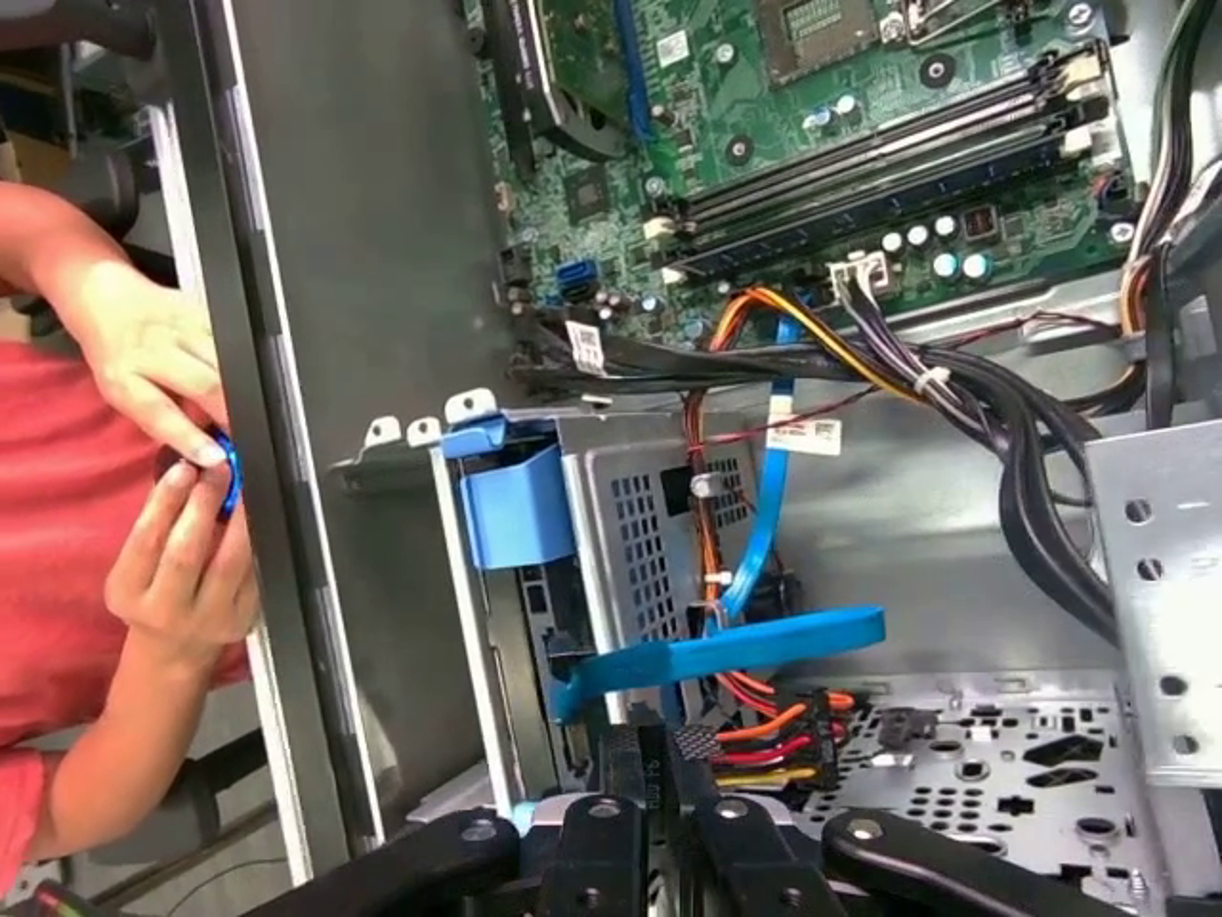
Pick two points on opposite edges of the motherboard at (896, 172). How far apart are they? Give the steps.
True span ≈ 25.5 cm
Endpoints: (497, 172), (1127, 172)
Span in pixels = 1127 − 497 = 630 px
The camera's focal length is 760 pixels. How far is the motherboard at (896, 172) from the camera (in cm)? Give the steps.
Distance = focal length × true span ÷ span in pixels = 760 × 25.5 ÷ 630 = 30.8 cm
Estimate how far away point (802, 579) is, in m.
0.324
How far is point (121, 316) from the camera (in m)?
0.485
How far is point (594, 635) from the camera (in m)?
0.206
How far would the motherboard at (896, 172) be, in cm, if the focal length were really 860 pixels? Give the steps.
Distance = focal length × true span ÷ span in pixels = 860 × 25.5 ÷ 630 = 34.8 cm
